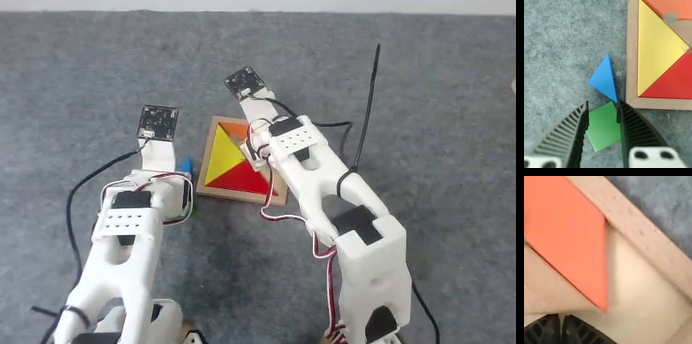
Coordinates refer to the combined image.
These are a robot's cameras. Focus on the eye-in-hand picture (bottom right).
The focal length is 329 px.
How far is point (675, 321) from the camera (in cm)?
12.7
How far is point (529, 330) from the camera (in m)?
0.112
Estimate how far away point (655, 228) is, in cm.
11.9
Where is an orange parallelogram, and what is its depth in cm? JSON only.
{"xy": [552, 220], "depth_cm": 11.6}
